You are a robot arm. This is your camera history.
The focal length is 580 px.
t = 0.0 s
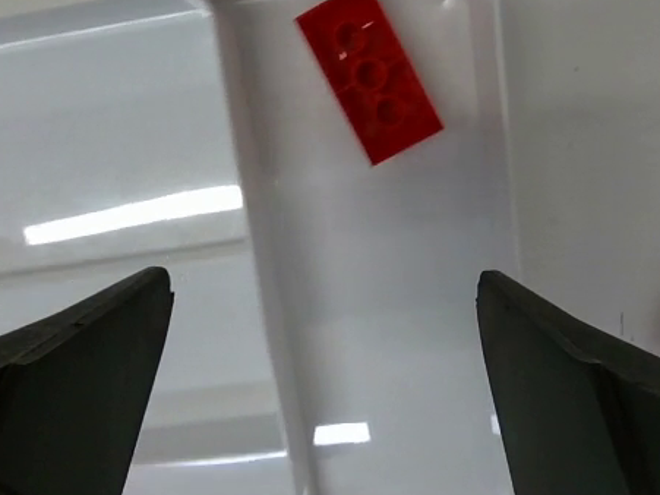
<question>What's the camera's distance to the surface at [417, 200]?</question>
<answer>24.3 cm</answer>
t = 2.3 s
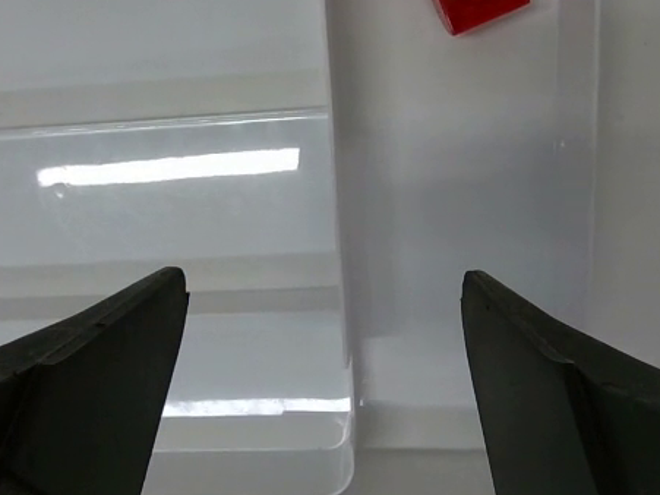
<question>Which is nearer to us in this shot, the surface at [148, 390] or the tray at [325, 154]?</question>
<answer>the surface at [148, 390]</answer>
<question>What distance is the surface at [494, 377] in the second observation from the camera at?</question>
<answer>11.8 cm</answer>
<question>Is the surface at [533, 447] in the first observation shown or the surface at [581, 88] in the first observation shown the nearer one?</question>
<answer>the surface at [533, 447] in the first observation shown</answer>
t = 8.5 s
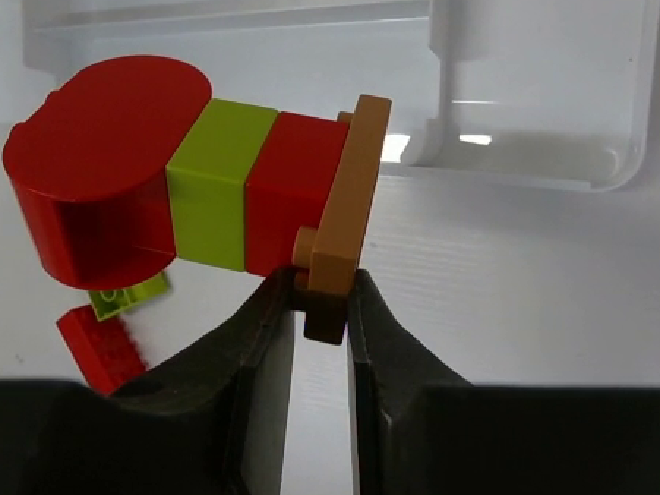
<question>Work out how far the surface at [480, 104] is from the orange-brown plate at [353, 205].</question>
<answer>18.4 cm</answer>
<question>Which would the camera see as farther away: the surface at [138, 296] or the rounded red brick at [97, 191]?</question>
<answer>the surface at [138, 296]</answer>
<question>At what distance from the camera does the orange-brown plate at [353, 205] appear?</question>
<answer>13.0 cm</answer>
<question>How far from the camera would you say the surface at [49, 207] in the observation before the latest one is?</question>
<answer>26.8 cm</answer>
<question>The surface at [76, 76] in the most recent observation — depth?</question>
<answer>15.3 cm</answer>
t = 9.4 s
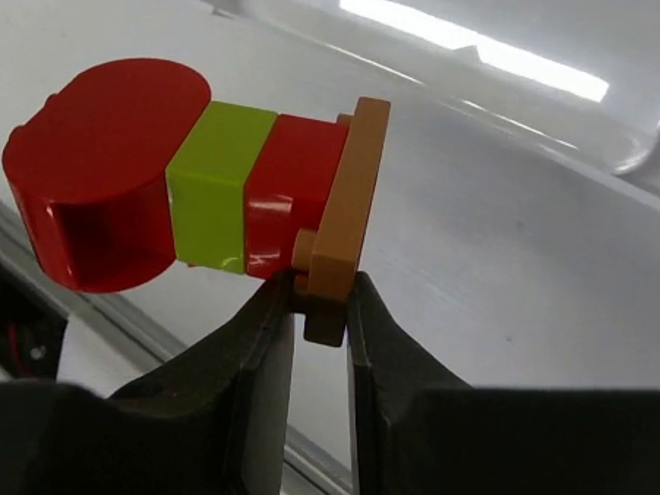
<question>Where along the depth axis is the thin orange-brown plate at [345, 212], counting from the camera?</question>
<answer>12.8 cm</answer>
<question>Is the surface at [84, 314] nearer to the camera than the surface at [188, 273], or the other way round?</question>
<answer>the surface at [188, 273]</answer>
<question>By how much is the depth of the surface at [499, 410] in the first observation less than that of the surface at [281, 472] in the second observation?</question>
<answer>13.6 cm</answer>
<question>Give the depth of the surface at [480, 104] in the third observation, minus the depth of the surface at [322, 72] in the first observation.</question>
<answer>5.2 cm</answer>
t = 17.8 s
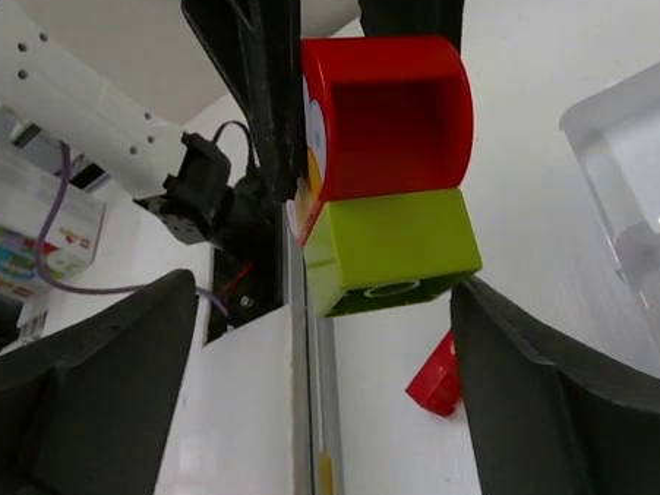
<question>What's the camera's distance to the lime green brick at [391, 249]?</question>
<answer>11.9 cm</answer>
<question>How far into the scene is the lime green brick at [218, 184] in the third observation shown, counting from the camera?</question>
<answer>13.1 cm</answer>
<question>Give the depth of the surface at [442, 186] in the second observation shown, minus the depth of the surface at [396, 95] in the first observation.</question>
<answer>3.6 cm</answer>
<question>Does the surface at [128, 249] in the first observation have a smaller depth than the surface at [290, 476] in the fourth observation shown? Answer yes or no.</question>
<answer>yes</answer>
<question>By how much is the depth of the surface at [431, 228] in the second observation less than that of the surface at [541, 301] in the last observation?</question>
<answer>14.2 cm</answer>
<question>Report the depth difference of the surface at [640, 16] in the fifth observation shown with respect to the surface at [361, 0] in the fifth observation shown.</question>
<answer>26.6 cm</answer>
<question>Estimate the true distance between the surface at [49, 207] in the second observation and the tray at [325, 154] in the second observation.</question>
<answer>13.1 cm</answer>
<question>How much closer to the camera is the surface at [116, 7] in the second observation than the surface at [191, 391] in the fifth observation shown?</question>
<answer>35.1 cm</answer>
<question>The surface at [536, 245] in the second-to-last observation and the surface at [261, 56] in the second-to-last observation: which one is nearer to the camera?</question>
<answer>the surface at [536, 245] in the second-to-last observation</answer>
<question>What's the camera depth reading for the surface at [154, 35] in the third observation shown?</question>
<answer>35.9 cm</answer>
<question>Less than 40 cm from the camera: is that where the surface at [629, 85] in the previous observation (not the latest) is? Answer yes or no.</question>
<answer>yes</answer>
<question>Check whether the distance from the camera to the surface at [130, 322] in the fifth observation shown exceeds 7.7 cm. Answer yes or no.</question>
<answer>yes</answer>
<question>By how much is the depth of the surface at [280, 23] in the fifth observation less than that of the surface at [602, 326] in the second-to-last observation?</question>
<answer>15.8 cm</answer>
